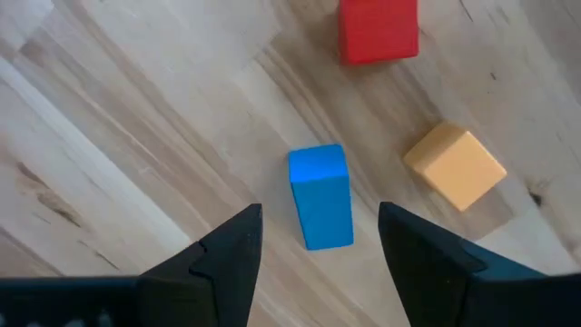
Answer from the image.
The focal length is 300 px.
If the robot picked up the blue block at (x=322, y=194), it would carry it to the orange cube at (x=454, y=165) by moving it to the right in the frame.
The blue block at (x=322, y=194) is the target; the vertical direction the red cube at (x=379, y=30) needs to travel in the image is down.
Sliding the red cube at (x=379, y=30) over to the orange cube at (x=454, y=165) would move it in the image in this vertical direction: down.
